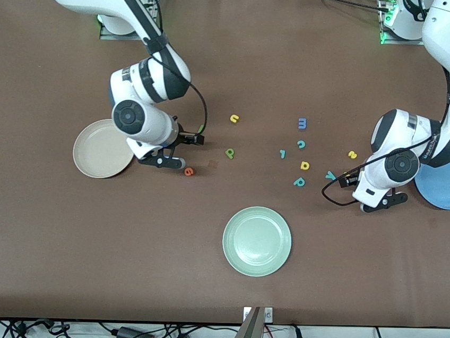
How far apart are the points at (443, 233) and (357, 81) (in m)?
0.56
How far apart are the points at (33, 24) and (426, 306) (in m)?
1.62
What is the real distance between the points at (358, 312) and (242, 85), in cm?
79.8
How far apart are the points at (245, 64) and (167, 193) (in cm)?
51.9
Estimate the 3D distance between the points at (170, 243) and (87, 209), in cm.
28.2
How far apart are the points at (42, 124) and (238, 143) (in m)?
0.66
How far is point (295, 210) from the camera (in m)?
1.06
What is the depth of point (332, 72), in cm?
121.9
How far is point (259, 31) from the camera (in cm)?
126.3
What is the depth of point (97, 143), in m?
1.13
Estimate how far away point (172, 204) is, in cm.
106.7
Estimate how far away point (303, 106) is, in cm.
117.8
